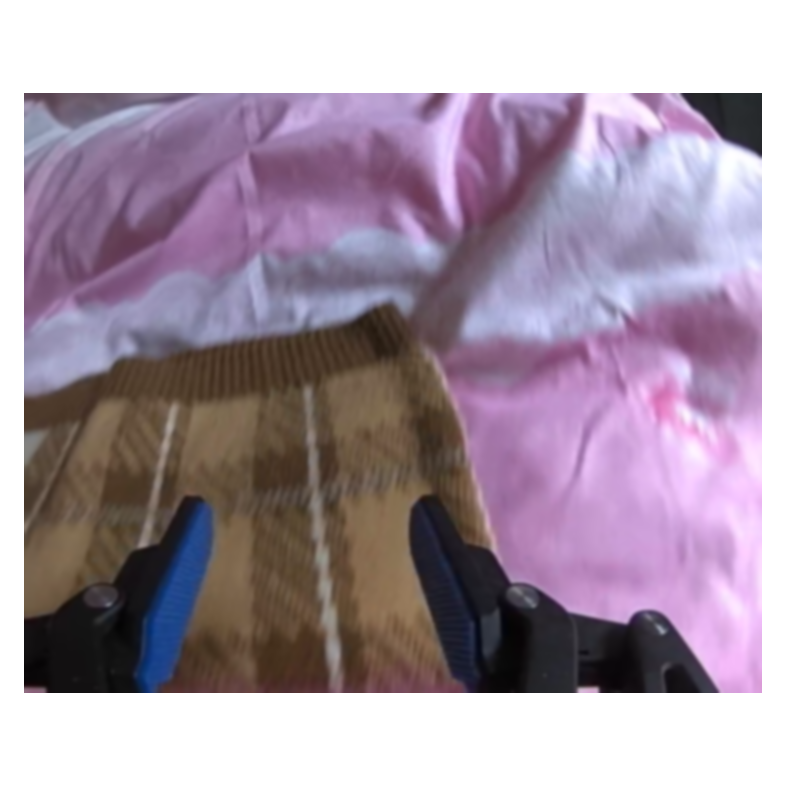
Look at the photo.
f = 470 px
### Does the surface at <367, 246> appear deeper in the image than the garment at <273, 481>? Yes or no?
Yes.

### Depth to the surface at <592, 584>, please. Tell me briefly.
Somewhere near 19.9 cm.

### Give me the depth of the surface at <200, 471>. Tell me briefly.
I'd say 22.1 cm.

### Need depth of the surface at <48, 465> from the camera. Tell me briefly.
22.0 cm from the camera.

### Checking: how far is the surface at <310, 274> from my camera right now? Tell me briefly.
About 31.9 cm from the camera.

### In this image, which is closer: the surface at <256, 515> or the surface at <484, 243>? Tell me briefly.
The surface at <256, 515>, it seems.

